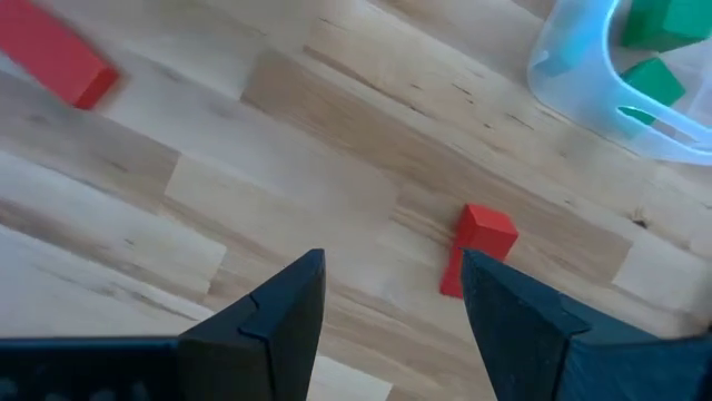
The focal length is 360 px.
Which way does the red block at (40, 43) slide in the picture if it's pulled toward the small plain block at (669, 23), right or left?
Right
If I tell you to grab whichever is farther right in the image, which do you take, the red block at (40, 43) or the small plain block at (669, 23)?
The small plain block
